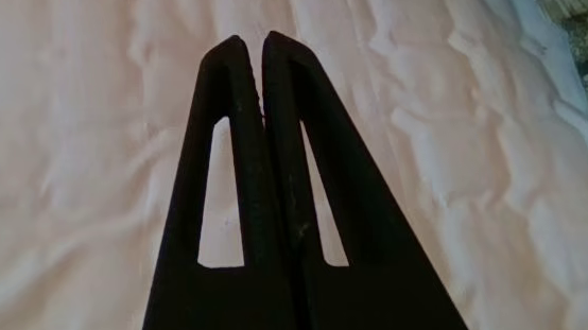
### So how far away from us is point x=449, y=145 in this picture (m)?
That's 0.493m.

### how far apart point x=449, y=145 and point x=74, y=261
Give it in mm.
Just about 263mm.

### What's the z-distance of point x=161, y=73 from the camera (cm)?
47.1cm from the camera.

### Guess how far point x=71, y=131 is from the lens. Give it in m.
Around 0.430m.

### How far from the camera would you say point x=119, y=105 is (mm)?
I'd say 449mm.

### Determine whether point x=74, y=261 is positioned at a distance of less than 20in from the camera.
Yes.

